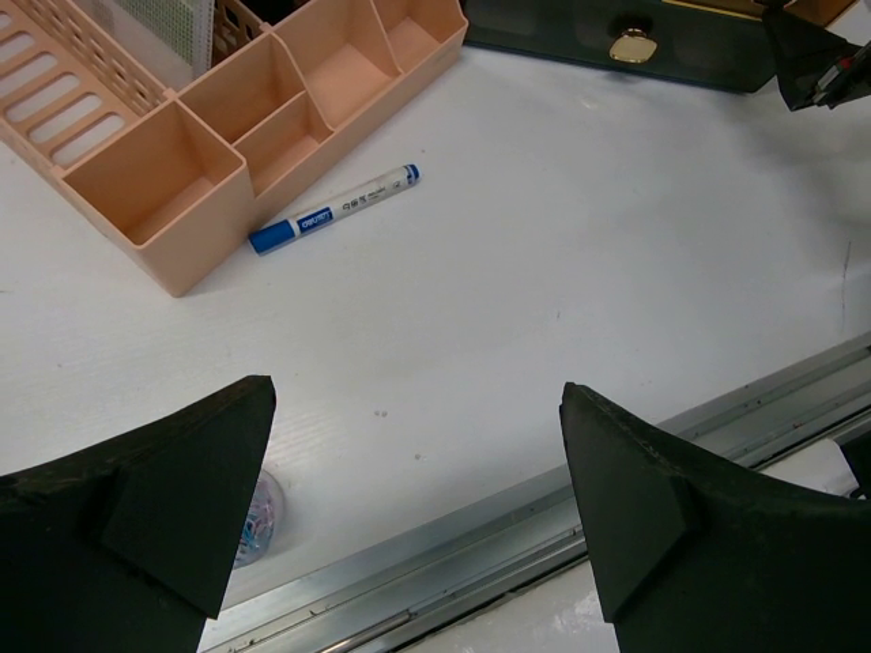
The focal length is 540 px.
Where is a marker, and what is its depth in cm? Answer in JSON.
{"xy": [403, 177], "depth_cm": 42.5}
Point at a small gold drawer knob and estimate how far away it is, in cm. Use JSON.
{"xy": [633, 48], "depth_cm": 47.3}
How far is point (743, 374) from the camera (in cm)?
45.8
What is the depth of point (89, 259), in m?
0.37
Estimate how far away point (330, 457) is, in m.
0.37
